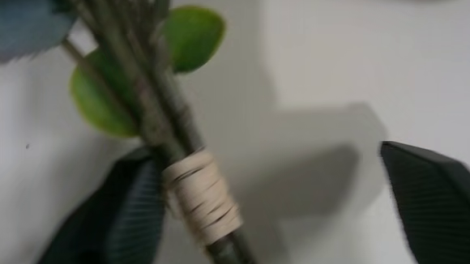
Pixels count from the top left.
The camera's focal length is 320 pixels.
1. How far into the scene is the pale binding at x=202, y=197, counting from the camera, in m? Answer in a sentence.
Measured from the camera, the pale binding at x=202, y=197 is 0.083 m away.
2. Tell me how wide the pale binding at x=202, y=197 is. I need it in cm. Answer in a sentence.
The pale binding at x=202, y=197 measures 1.5 cm across.
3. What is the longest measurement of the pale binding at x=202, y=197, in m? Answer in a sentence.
The true length of the pale binding at x=202, y=197, not its pixel size, is 0.023 m.
